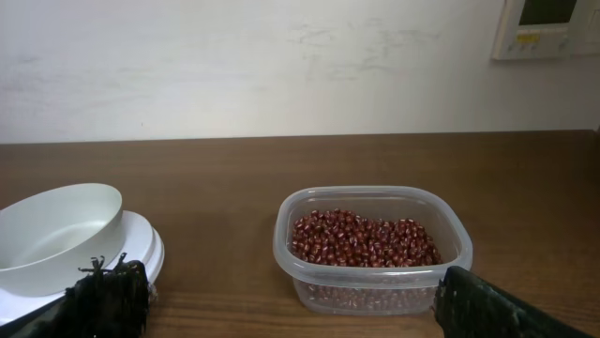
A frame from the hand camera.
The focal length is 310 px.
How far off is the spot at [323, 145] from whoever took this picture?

586mm.

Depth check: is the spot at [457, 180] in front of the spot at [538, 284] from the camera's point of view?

No.

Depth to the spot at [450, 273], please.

90mm.

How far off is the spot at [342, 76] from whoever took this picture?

569mm.

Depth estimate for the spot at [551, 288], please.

285mm.

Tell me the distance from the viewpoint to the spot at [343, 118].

609mm.

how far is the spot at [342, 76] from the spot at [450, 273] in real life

521mm.

